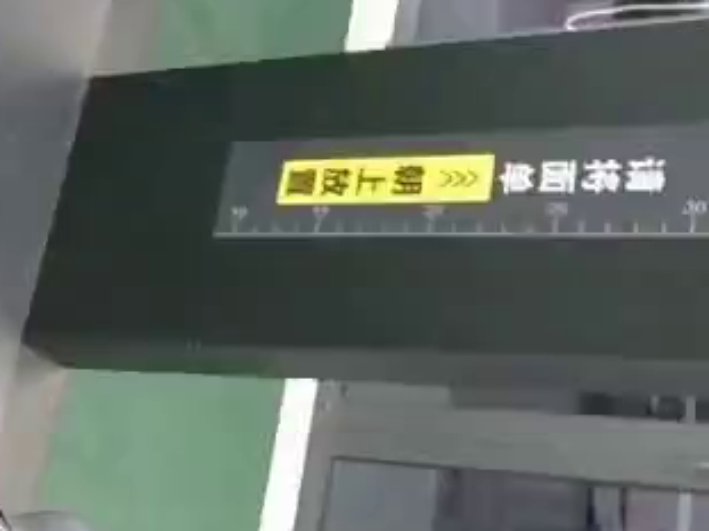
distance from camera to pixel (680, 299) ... 14.8 inches
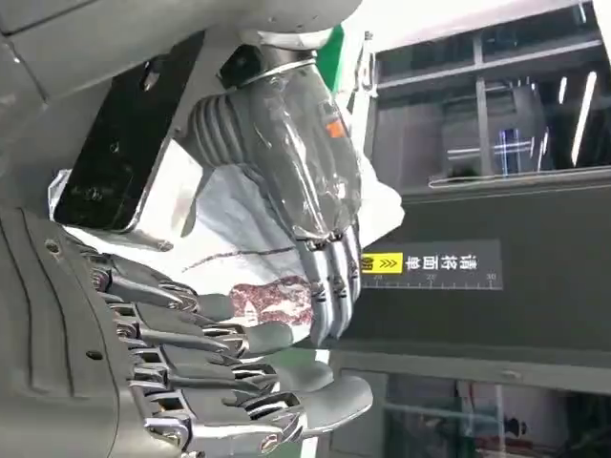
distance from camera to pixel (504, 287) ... 14.2 inches
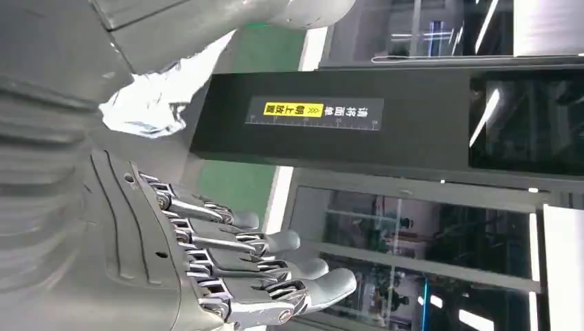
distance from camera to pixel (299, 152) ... 16.6 inches
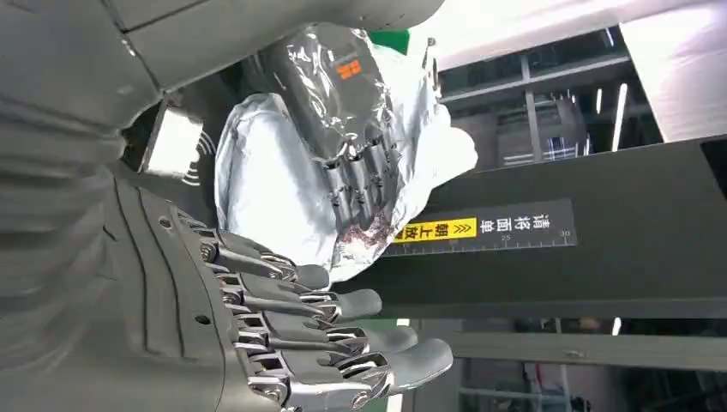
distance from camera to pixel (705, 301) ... 10.1 inches
